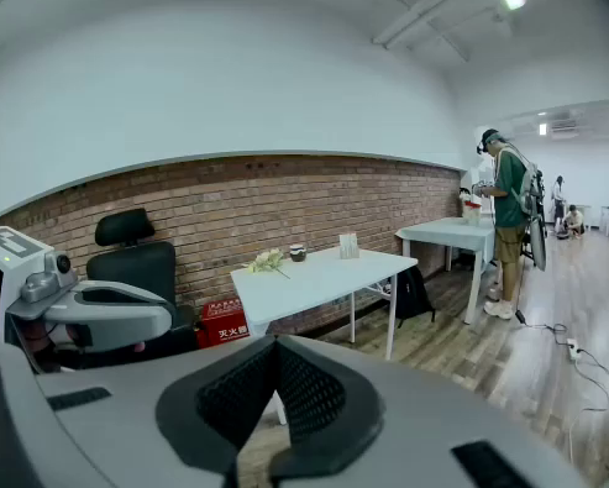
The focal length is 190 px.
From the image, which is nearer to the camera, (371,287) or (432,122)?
(371,287)

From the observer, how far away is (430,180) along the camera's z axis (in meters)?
2.04

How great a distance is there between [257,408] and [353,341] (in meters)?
1.54

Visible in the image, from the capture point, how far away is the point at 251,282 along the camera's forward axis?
81.2 cm

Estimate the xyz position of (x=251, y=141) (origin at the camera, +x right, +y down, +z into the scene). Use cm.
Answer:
(-29.8, -60.1, 97.9)

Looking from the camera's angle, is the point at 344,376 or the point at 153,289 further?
the point at 153,289

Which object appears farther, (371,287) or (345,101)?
(345,101)

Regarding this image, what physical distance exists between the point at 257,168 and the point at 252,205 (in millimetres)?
248

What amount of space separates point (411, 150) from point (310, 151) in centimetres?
116.6

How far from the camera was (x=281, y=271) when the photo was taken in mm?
932

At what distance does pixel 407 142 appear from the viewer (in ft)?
5.24

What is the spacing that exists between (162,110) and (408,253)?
2.30 meters

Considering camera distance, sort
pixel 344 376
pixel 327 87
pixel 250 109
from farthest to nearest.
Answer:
1. pixel 327 87
2. pixel 250 109
3. pixel 344 376

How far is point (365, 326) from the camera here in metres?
1.56

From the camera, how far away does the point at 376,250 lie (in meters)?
1.68

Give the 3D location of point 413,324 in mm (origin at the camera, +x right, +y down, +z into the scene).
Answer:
(971, 698, 1484)

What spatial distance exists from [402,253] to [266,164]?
5.192 feet

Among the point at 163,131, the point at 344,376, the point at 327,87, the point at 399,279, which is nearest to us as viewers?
the point at 344,376

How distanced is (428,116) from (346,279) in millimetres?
2338

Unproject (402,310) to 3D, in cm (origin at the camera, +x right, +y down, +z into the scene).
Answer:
(90.4, 60.4, 159.1)

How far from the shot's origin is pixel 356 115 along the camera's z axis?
1.30 metres

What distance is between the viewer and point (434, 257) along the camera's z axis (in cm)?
225.2

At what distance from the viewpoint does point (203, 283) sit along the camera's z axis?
1053 millimetres
